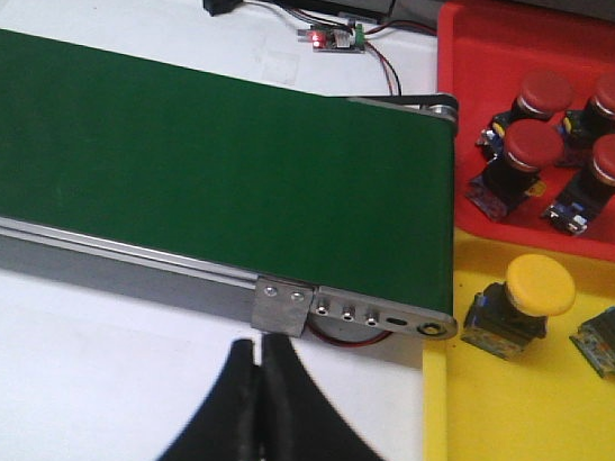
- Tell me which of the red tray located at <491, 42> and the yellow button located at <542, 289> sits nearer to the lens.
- The yellow button.
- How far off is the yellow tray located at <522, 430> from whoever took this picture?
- 34.0 centimeters.
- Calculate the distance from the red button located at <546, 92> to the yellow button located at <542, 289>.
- 16.0 centimeters.
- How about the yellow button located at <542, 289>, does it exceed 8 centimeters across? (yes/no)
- No.
